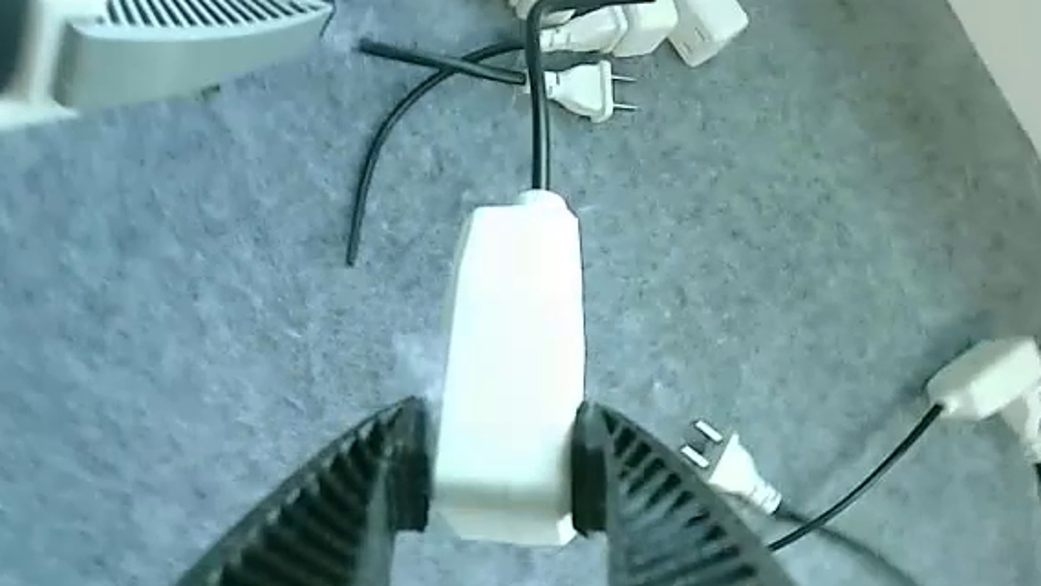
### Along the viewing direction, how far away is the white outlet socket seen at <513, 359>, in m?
0.138 m

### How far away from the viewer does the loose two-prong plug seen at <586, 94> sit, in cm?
33.7 cm

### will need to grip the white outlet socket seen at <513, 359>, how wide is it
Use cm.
2.3 cm

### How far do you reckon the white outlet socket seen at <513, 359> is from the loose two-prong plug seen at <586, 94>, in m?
0.219 m

